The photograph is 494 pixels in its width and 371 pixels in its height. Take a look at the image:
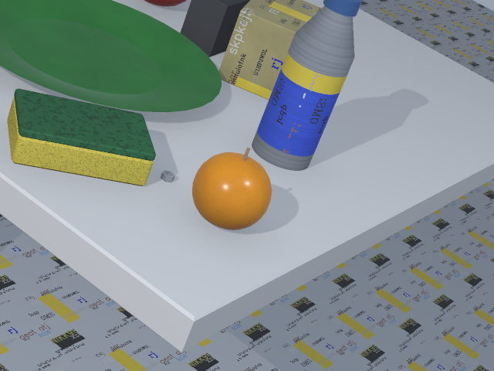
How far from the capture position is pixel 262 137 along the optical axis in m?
0.948

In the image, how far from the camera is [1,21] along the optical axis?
99.5cm

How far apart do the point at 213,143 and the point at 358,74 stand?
1.108 ft

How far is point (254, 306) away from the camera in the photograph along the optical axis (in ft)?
2.568

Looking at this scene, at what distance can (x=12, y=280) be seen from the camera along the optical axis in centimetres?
212.5

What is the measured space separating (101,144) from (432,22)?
13.694 ft

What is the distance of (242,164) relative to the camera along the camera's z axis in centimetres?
79.8

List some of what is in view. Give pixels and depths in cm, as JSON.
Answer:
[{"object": "bottle", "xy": [307, 86], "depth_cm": 91.2}, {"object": "plate", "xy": [105, 55], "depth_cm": 101.8}]

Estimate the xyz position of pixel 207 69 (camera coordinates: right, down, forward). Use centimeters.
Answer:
(-3.8, -11.0, 104.1)

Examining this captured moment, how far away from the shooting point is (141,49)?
1060mm

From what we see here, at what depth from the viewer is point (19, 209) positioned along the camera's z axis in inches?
30.47

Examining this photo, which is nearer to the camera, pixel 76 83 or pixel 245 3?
pixel 76 83

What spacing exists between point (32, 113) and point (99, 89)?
5.76 inches

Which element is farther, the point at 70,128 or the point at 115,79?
the point at 115,79

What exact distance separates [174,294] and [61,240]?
0.095 m

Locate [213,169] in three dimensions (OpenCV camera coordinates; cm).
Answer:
(-2.5, -1.2, 79.5)

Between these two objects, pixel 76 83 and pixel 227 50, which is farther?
pixel 227 50

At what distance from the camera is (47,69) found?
3.108 feet
